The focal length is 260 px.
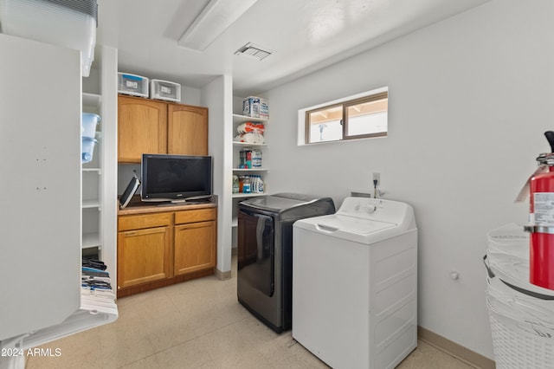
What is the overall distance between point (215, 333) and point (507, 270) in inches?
78.2

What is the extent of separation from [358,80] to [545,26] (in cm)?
125

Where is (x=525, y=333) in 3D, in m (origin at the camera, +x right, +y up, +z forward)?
(0.86, -0.52, 0.89)

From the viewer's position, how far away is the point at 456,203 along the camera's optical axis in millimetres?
1841

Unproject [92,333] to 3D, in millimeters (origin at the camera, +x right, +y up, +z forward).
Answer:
(-1506, -1210, 2100)

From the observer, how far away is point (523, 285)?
933mm

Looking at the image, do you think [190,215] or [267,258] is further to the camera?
[190,215]

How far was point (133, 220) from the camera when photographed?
2.66 metres

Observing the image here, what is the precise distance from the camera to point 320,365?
178 centimetres

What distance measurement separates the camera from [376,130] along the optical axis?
248 cm

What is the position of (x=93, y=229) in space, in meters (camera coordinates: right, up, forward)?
(-2.05, -0.50, 2.87)

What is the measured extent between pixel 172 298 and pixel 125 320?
1.61 feet

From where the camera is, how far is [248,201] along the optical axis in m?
2.60

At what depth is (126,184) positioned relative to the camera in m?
3.14

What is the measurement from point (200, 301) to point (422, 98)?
108 inches

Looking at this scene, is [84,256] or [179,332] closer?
[179,332]

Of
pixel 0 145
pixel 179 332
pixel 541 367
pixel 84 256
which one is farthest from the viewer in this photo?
pixel 84 256

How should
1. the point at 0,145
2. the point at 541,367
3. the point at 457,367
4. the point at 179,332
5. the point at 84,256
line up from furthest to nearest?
1. the point at 84,256
2. the point at 179,332
3. the point at 457,367
4. the point at 541,367
5. the point at 0,145

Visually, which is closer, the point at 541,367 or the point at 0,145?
the point at 0,145

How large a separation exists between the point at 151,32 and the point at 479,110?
8.30 ft

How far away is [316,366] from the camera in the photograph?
1760mm

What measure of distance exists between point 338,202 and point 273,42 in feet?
5.36

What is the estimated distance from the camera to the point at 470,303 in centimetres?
177
